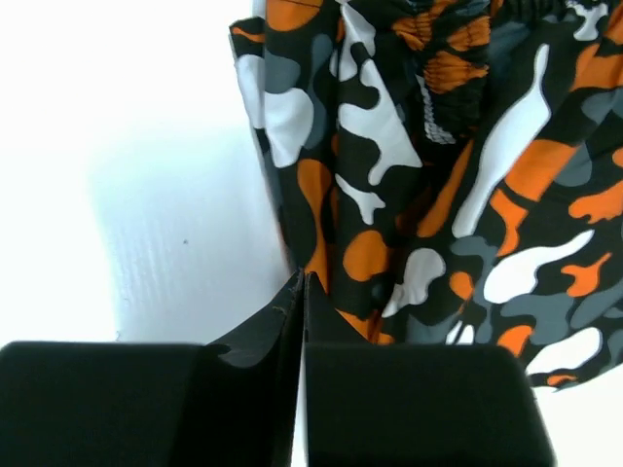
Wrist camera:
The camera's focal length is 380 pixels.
depth to the point at [61, 260] (cm): 16.4
estimated 3D distance, the point at [533, 181] to the point at [571, 339] (cm): 12.3
sensor-to-point at [579, 129] distance (cm): 13.6
the point at [531, 168] depth from viewpoint (cm): 13.3
camera depth of the point at [571, 339] (cm): 20.7
measured distance the point at [61, 260] to the point at [579, 129] (cm): 21.3
